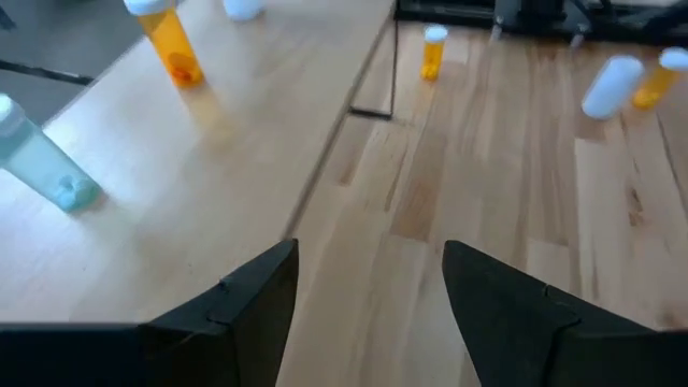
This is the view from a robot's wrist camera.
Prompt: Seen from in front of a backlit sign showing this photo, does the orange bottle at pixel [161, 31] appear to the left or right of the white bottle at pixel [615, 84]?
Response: Left

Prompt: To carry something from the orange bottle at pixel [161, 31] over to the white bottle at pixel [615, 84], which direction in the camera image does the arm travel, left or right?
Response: Right

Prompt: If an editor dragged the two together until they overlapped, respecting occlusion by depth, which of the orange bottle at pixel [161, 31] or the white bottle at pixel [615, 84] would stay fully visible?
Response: The orange bottle

